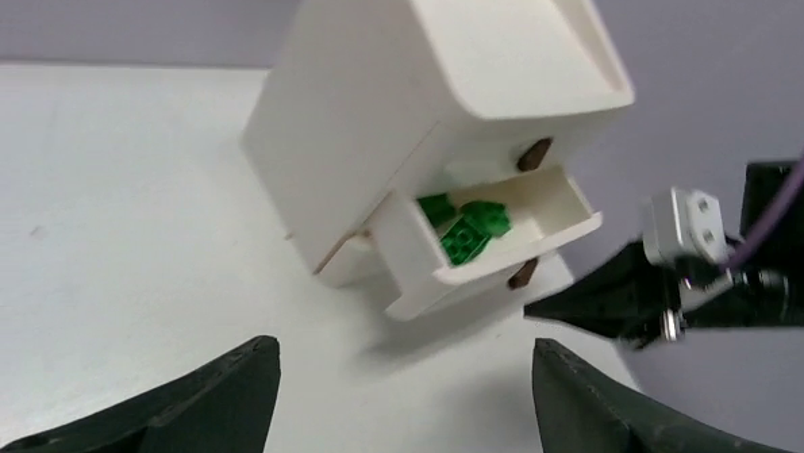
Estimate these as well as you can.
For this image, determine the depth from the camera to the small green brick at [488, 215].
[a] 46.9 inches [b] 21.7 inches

[b]

